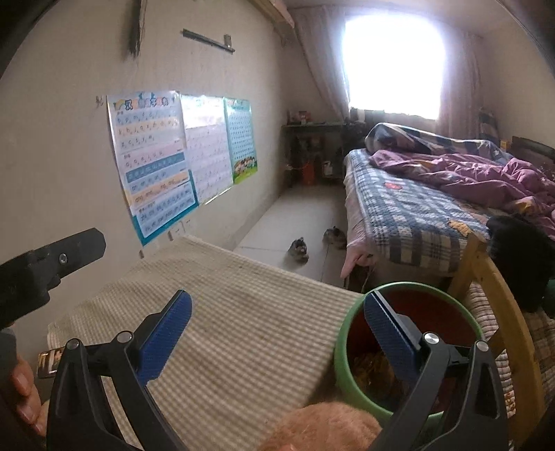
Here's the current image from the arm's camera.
* **3D distance between the spot at (231, 151) and the spot at (220, 59):** 0.653 m
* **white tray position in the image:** not in this picture
* **sensor-to-bin distance:** 0.326 m
